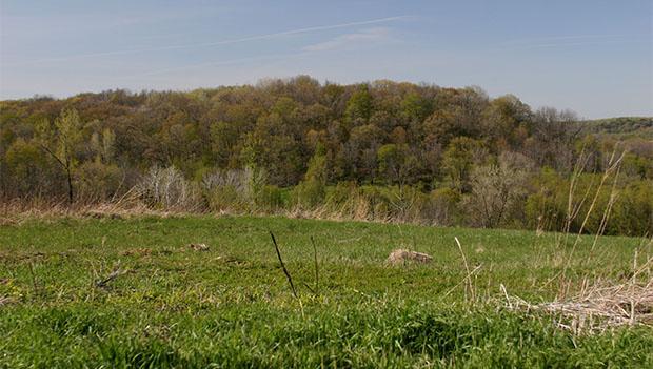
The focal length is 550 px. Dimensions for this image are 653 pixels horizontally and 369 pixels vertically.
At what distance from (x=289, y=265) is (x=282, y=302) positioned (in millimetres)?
3098

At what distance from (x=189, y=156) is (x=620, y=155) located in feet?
194

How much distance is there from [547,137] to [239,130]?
115 feet

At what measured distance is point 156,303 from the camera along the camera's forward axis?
445 cm

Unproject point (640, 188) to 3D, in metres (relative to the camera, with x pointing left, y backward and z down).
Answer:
(-21.75, -38.03, 0.29)

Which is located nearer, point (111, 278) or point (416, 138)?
point (111, 278)

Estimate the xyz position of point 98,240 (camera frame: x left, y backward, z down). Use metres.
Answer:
(4.77, -11.50, 1.17)

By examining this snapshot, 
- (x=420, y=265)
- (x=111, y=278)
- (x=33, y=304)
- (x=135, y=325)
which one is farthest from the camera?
(x=420, y=265)

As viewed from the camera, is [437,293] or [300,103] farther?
[300,103]

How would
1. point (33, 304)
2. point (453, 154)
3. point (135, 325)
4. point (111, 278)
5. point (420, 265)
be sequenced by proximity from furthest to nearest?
1. point (453, 154)
2. point (420, 265)
3. point (111, 278)
4. point (33, 304)
5. point (135, 325)

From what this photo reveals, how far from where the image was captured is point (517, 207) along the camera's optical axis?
148ft

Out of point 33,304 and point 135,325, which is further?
point 33,304

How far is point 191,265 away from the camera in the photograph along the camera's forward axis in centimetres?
724

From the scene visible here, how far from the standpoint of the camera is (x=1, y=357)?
8.64 feet

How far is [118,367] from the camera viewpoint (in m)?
2.55

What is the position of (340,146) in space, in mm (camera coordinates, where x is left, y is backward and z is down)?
(-1683, -65062, -4488)

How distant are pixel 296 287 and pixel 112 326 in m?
2.70

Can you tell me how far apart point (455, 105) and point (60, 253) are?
215 ft

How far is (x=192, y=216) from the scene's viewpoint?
17.4m

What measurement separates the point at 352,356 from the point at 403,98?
69367 millimetres

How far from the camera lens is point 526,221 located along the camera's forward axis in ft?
138

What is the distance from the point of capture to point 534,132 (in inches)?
2547

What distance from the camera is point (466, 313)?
341 cm
